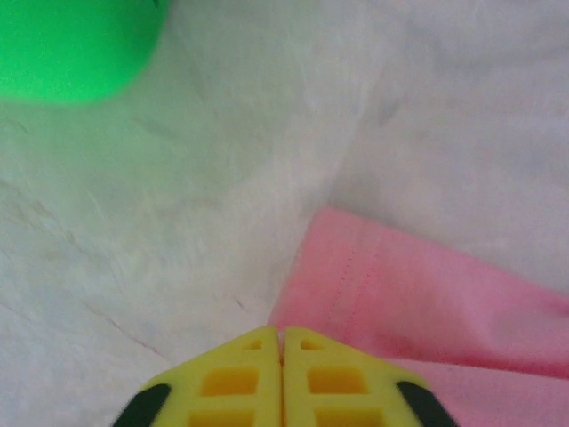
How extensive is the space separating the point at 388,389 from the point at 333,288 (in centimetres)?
6.5

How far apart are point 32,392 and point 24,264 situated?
5.5 cm

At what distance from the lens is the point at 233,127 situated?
0.132 meters

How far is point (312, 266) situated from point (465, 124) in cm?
7.2

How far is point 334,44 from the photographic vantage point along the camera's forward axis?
12.5 cm

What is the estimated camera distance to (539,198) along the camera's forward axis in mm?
116

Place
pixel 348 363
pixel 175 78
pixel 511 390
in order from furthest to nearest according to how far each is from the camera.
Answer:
pixel 175 78 → pixel 511 390 → pixel 348 363

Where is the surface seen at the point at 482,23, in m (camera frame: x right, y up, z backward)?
(0.069, 0.065, -0.117)

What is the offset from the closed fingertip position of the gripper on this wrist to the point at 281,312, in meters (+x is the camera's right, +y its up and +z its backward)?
(0.000, -0.001, -0.037)

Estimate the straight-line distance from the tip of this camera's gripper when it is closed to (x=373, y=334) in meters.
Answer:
0.045

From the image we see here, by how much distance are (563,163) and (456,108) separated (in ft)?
0.126

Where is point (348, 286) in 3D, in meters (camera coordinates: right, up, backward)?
(0.025, -0.026, -0.125)

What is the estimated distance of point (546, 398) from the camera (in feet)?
0.359

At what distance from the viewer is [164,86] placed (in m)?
0.136

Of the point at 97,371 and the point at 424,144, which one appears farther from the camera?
the point at 97,371

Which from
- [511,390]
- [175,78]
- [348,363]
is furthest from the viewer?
[175,78]

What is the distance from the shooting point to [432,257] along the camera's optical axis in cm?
12.1

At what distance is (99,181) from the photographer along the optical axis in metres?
0.141

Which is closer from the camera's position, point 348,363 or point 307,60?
point 348,363

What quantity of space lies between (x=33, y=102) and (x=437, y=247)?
0.560 ft

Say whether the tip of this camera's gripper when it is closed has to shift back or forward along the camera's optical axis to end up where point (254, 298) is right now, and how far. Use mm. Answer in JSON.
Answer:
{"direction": "forward", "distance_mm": 39}

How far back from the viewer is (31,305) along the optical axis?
148 millimetres

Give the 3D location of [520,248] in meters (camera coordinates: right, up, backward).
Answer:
(0.081, -0.011, -0.117)

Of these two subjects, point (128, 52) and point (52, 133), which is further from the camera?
point (52, 133)

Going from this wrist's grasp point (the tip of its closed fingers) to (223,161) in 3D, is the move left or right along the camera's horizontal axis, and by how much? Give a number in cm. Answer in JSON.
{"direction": "left", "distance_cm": 2.2}

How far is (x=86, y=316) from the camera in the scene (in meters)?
0.144

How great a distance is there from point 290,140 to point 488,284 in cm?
8.5
